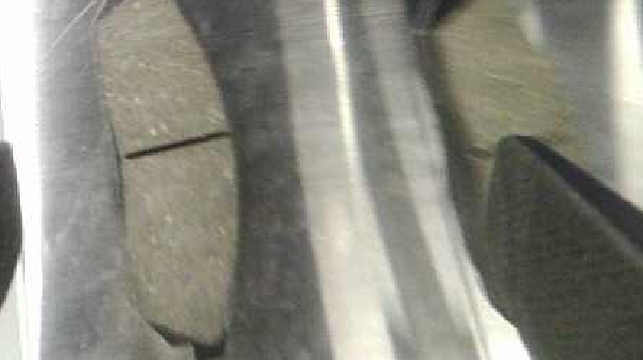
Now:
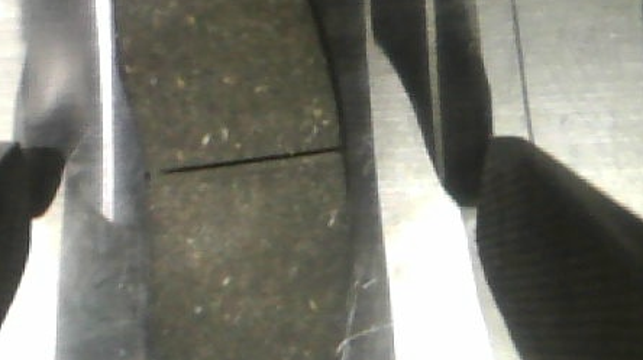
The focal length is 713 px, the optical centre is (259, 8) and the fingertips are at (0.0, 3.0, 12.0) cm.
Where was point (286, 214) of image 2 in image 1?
[201, 174]
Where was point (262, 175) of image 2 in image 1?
[186, 151]
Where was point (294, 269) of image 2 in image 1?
[209, 207]
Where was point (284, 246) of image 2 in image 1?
[202, 193]
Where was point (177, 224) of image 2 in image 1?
[139, 186]
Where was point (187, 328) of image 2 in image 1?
[147, 254]
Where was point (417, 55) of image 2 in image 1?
[271, 83]
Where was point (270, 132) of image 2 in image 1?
[189, 125]
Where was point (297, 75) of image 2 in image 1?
[201, 91]
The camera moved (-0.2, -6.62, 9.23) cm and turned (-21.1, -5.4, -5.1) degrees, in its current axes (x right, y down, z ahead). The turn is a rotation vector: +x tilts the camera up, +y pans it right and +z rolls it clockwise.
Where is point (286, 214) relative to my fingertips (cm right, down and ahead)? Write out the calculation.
Match in image 1: (201, 174)
Lens distortion: small
Corrected for the turn = (201, 174) rotated by (21.1, 5.4, 5.1) degrees = (267, -95)
Disparity in y = -95 - 214 = -309 px
Pixels from centre = -95 - 8 = -103 px
Depth = (focal length × move down - pixels from centre × move ahead) / disparity = (713 × (-6.62) - (-103) × 9.23) / (-309) = (-4720.06 - (-950.69)) / (-309) = -3769.37 / (-309) = 12.2 cm
Right of the camera = (x - centre x) × depth / focal length = (286 - 259) × 12.2 / 713 = 0.5 cm
Down from the camera = (y - centre y) × depth / focal length = (214 - 8) × 12.2 / 713 = 3.5 cm
From the fingertips = (right, down, depth) - fingertips = (0.5, 3.5, 12.2) - (0.0, 3.0, 12.0) = (0.5, 0.5, 0.2) cm
Would the fingertips close on that exact spot? yes
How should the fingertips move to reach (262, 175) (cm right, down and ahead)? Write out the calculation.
Match in image 1: (186, 151)
Lens distortion: small
Corrected for the turn = (186, 151) rotated by (21.1, 5.4, 5.1) degrees = (254, -119)
Disparity in y = -119 - 175 = -294 px
Pixels from centre = -119 - 8 = -127 px
Depth = (focal length × move down - pixels from centre × move ahead) / disparity = (713 × (-6.62) - (-127) × 9.23) / (-294) = (-4720.06 - (-1172.21)) / (-294) = -3547.85 / (-294) = 12.1 cm
Right of the camera = (x - centre x) × depth / focal length = (262 - 259) × 12.1 / 713 = 0.1 cm
Down from the camera = (y - centre y) × depth / focal length = (175 - 8) × 12.1 / 713 = 2.8 cm
From the fingertips = (right, down, depth) - fingertips = (0.1, 2.8, 12.1) - (0.0, 3.0, 12.0) = (0.1, -0.2, 0.1) cm
Would the fingertips close on that exact spot? yes
